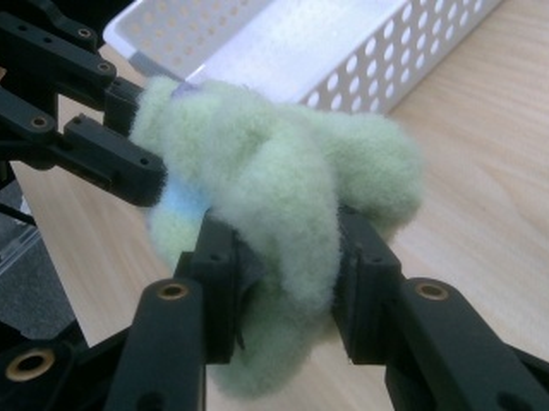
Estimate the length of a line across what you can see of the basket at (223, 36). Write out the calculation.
Real size ≈ 22.1 cm
Edges: (124, 56), (443, 56)
Size in the image = 443 - 124 = 319 px
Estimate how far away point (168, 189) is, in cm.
10.3
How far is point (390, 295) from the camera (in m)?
0.071
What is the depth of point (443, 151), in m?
0.230
